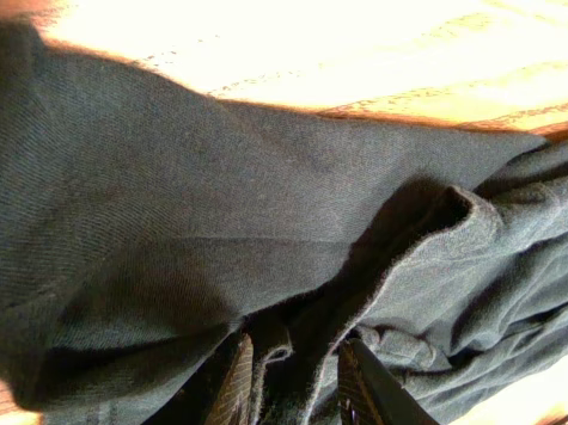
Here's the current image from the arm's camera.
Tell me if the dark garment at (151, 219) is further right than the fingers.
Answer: no
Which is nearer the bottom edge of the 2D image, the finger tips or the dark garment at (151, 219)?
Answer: the finger tips
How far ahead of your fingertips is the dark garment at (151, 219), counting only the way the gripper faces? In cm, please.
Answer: 1.7
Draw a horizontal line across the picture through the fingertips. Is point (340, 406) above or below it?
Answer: below
